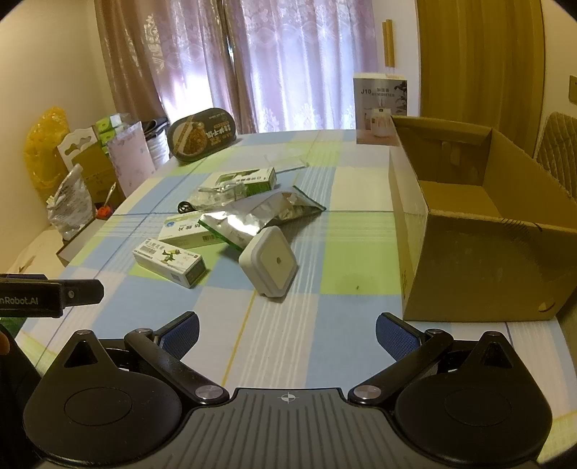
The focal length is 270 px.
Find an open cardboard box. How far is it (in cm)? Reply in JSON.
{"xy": [469, 223], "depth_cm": 16.8}
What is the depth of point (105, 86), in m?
1.415
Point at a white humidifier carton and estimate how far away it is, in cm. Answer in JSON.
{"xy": [381, 106], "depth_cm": 56.6}
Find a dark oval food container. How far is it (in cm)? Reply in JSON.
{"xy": [202, 139], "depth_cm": 68.4}
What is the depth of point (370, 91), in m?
0.547
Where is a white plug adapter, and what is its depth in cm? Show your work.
Location: (269, 261)
Opposite edges: (253, 238), (288, 289)
Size in pixels = sqrt((288 - 253)^2 + (289 - 238)^2) = 62 px
Real size ≈ 7.1 cm
Distance = focal length * real size / size in pixels = 270 * 7.1 / 62 = 30.9 cm
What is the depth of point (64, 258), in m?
0.758
